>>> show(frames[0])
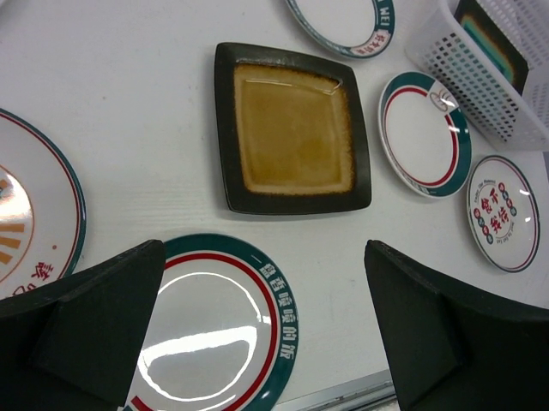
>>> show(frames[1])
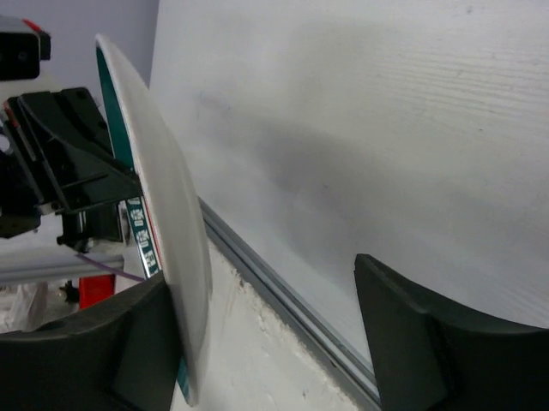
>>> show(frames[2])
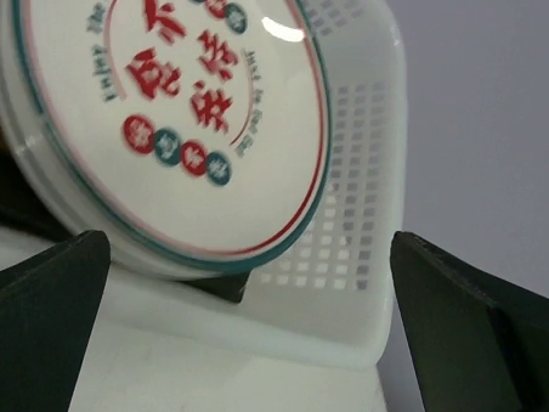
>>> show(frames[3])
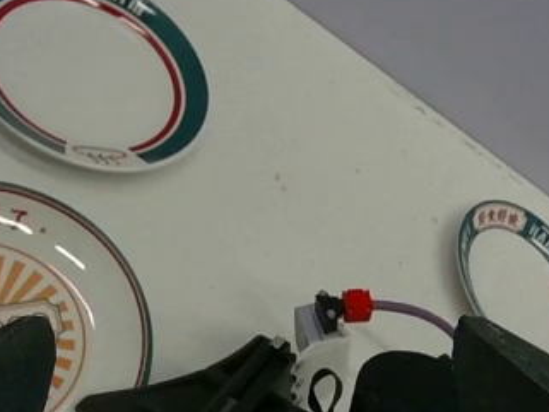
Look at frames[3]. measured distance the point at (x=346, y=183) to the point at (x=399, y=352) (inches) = 12.8
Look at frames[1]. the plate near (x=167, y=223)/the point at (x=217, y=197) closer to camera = plate near (x=167, y=223)
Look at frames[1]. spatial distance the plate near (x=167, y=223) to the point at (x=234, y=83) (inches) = 14.0
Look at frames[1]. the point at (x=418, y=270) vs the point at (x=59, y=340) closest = point at (x=59, y=340)
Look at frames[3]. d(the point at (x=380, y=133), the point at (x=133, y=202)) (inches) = 11.6
